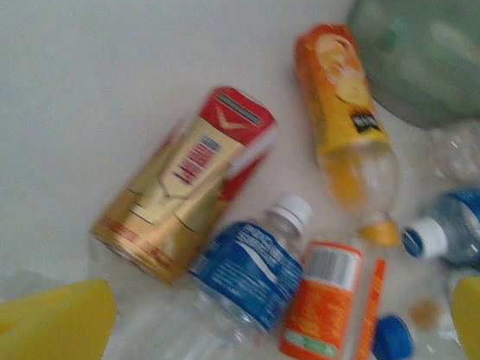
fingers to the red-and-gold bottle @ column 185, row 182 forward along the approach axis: 0.120 metres
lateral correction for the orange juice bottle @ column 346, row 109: Right
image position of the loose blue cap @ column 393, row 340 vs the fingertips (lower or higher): Lower
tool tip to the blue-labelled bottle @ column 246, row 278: 0.116 metres
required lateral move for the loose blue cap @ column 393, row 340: Right
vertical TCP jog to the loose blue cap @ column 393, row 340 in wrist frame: Down 0.129 metres
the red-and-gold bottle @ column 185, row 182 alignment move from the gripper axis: Left 0.060 metres, then down 0.028 metres
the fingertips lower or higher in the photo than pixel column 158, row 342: Higher
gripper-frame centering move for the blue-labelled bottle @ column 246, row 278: Left 0.020 metres, then down 0.075 metres
